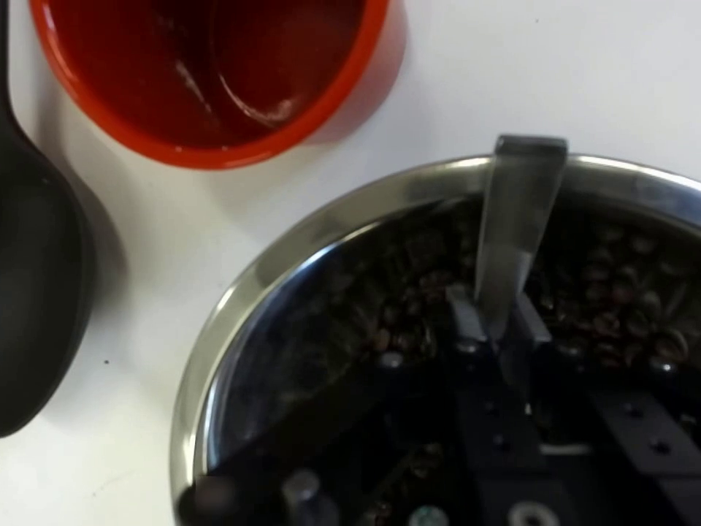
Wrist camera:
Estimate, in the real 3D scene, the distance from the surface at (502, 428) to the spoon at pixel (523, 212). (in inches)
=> 2.4 inches
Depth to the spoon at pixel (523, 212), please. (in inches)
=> 5.3 inches
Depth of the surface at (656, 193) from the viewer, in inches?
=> 5.5 inches
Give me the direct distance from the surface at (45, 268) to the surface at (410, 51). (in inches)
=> 6.6 inches
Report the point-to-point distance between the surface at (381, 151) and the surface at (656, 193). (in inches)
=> 3.9 inches
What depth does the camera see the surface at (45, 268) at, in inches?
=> 8.8 inches
